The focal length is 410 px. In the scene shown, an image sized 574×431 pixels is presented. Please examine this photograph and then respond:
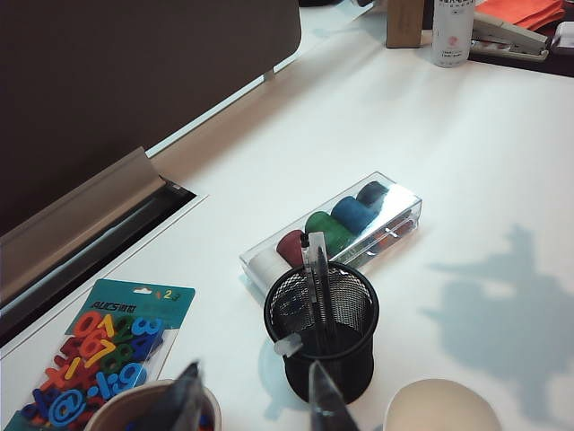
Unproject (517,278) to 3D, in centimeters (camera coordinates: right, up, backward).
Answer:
(23.0, -6.4, -42.2)

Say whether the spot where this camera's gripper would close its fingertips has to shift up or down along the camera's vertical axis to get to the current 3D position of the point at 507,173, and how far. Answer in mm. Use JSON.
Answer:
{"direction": "up", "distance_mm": 93}

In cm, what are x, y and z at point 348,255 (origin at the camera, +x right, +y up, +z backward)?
(5.7, -4.2, -43.4)

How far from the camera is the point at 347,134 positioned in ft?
2.106

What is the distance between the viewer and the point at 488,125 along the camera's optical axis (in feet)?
1.993

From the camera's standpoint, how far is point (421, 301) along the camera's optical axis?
0.419 m

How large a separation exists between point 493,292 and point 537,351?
0.067 metres

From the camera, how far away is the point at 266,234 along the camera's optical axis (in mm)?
515

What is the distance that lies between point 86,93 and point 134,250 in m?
0.214

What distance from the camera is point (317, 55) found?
2.802ft

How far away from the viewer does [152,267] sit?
19.80 inches

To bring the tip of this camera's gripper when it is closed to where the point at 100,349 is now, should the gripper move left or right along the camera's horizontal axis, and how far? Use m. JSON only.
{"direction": "left", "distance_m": 0.188}

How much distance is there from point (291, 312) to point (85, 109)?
1.317 ft

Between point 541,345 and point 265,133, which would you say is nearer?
point 541,345

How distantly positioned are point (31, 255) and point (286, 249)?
0.339 m

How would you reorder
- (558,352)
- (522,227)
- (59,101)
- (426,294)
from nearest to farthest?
(558,352)
(426,294)
(522,227)
(59,101)

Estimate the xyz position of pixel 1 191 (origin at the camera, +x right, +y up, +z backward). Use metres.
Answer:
(-0.360, 0.031, -0.502)

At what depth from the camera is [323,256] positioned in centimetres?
34.1

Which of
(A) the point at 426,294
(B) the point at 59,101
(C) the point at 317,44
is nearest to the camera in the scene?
(A) the point at 426,294

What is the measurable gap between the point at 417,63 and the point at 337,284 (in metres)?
0.572

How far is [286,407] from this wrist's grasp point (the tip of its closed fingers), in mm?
300

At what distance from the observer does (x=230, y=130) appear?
2.291 feet

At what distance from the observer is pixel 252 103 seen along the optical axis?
29.55 inches

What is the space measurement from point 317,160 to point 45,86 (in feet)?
1.181

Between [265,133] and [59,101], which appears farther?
[265,133]

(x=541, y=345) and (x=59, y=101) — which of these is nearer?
(x=541, y=345)

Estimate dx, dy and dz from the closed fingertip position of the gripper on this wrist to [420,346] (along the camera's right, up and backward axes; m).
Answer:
(0.128, -0.084, -0.291)
